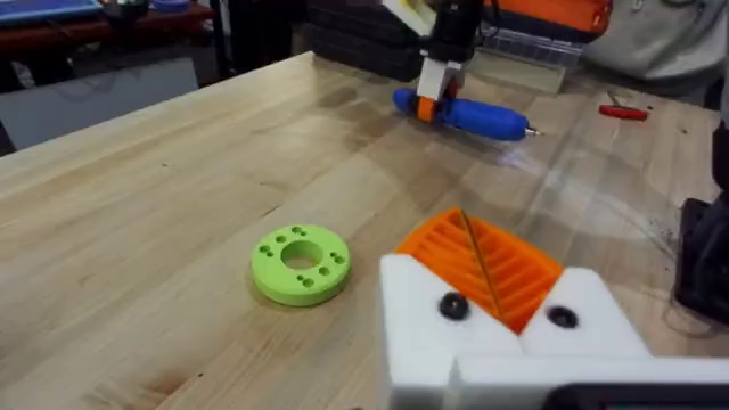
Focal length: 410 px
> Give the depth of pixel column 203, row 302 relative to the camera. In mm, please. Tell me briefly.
Approximately 349 mm.
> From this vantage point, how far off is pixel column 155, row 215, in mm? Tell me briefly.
432 mm or so.
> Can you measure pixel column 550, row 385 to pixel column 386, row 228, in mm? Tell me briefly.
Estimated: 361 mm.
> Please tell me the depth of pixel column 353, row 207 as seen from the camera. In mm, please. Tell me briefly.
About 465 mm.
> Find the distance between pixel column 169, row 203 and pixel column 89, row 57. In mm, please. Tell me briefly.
They're about 1273 mm apart.
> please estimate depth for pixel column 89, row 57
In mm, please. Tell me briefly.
Somewhere near 1387 mm.
